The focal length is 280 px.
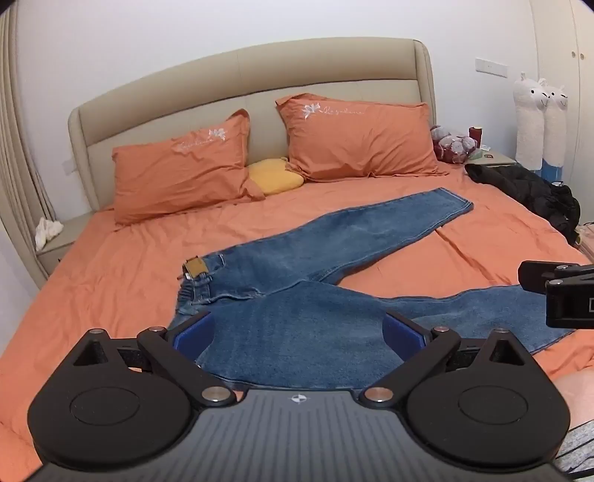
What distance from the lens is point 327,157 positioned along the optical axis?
1093 mm

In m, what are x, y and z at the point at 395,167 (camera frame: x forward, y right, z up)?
(1.100, 0.407, 0.339)

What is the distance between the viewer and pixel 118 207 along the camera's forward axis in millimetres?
1029

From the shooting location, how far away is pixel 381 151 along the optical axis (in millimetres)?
1080

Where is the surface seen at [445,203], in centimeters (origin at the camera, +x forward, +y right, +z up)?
(84.6, 49.9, 14.7)

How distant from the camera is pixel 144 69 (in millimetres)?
1012

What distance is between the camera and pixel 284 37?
3.488 ft

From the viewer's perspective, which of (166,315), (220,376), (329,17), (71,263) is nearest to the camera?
(220,376)

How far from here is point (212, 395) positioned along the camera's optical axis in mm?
61

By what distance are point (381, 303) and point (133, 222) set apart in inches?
41.29

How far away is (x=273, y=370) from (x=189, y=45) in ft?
4.621

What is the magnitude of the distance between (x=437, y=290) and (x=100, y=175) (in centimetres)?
159.6

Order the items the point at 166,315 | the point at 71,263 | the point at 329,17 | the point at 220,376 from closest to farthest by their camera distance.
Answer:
1. the point at 220,376
2. the point at 166,315
3. the point at 71,263
4. the point at 329,17

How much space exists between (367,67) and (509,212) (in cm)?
95.5

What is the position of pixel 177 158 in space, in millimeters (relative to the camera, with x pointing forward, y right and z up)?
(1018, -503, 361)

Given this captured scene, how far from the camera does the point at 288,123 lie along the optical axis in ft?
3.822

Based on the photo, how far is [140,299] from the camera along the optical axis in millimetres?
642

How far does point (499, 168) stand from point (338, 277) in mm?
1136

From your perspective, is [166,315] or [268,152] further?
[268,152]

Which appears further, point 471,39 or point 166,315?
point 471,39

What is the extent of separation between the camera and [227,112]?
115.2cm

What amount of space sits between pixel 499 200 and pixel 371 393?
1.109 meters

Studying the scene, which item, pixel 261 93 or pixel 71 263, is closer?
pixel 71 263
